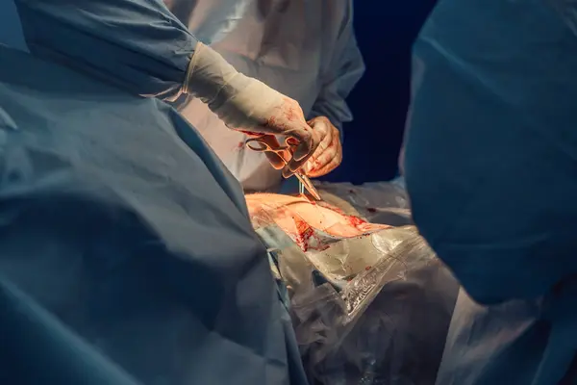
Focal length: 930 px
Please tell me the depth of the white surgical glove seen at <249, 105> as seen from the camera. Use inches.
=> 49.1
Please give distance of the white surgical glove seen at <249, 105> from the point at <330, 330>. Use inches.
=> 12.5
what is distance between the point at <137, 248> and the point at <550, 179>
Use inches.
=> 17.6
Give me the range from the camera to the point at <137, 248>. Use inches.
=> 40.7
